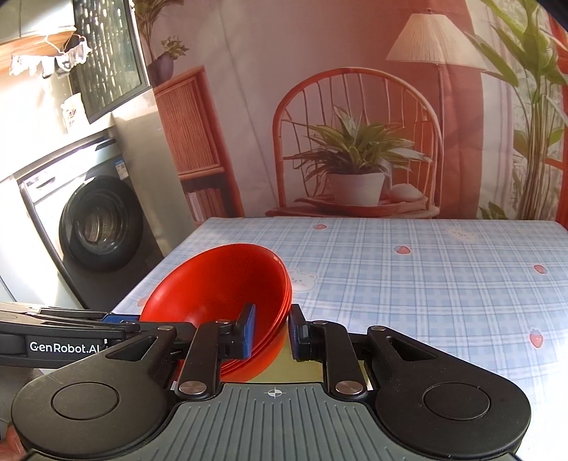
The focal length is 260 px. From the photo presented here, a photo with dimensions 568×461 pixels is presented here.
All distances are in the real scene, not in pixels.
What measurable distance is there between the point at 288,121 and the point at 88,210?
1.110m

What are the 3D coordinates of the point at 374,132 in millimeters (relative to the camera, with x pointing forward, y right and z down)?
(531, 230, -259)

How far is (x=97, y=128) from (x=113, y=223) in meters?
0.548

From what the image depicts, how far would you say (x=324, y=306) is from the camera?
358mm

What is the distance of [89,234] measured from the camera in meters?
1.144

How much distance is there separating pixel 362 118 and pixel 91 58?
6.509 feet

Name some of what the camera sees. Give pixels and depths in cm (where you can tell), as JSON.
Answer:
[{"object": "washing machine", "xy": [95, 223], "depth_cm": 118.9}, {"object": "plate", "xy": [298, 369]}]

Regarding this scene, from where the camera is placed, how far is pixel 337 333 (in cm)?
8.7

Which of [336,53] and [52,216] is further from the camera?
[52,216]

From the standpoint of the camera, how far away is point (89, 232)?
1.143 metres

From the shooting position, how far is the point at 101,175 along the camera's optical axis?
3.674ft

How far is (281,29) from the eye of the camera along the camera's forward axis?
0.450 metres

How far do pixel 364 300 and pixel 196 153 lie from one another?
60.2 cm

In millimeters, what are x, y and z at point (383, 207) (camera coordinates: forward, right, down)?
(622, 279, -100)

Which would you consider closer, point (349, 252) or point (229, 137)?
point (349, 252)

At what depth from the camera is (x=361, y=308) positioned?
33.8 cm

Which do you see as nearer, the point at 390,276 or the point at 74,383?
the point at 74,383

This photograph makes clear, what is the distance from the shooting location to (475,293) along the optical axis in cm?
29.4
